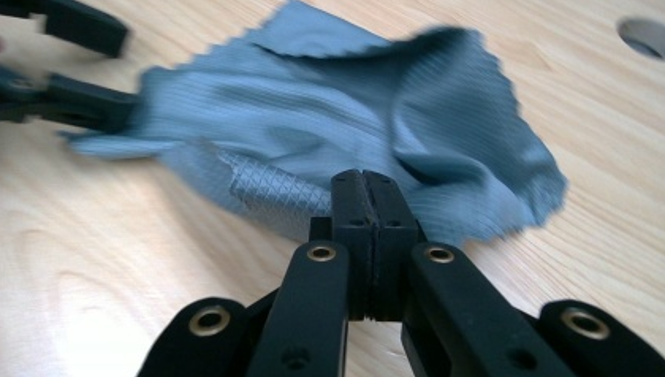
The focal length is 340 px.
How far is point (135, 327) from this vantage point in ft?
0.465

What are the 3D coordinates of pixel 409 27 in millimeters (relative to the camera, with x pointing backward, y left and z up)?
(-248, -55, 116)

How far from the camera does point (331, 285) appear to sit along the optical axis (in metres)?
0.064

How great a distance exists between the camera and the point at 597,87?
0.227 metres

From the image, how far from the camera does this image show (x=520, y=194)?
171 mm

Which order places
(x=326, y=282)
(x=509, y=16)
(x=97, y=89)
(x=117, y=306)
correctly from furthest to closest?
(x=509, y=16)
(x=97, y=89)
(x=117, y=306)
(x=326, y=282)

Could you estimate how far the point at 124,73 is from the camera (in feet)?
0.694

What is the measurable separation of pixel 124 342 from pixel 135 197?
0.068 m

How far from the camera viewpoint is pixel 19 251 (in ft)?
0.506

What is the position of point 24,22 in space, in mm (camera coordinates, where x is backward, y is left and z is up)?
(-228, 205, 110)

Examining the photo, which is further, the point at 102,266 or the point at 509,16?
the point at 509,16

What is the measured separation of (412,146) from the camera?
173 millimetres

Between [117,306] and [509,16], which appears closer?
[117,306]

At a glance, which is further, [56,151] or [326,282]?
[56,151]

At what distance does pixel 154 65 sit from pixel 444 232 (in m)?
0.200

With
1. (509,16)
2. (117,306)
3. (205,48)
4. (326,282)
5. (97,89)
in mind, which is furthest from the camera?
(509,16)

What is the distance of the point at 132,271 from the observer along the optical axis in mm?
153

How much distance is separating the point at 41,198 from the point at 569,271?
0.259 meters

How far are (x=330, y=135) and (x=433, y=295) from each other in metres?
0.134

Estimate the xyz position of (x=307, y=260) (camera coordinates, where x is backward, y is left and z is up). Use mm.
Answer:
(-72, 5, -15)

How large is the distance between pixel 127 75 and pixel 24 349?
154 mm

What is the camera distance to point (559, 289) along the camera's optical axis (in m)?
0.159

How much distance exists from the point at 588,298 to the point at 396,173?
105 millimetres
